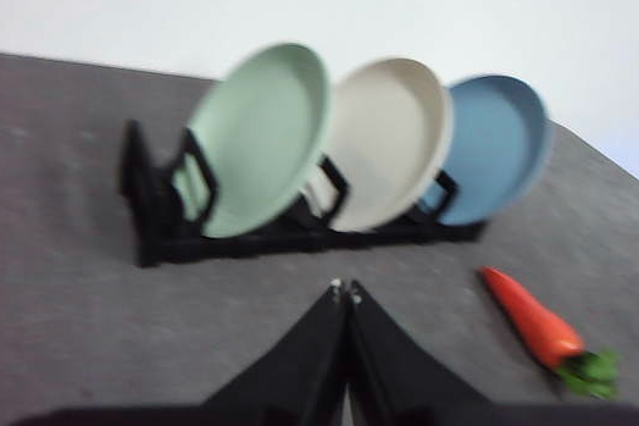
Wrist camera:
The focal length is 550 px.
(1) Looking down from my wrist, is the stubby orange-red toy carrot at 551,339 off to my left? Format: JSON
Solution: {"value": false}
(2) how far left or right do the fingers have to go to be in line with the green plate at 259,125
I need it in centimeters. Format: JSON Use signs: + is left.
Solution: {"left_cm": 8.7}
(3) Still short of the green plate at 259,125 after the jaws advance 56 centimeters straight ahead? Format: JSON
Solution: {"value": false}
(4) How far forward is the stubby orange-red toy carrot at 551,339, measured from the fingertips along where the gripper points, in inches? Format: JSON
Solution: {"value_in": 12.1}
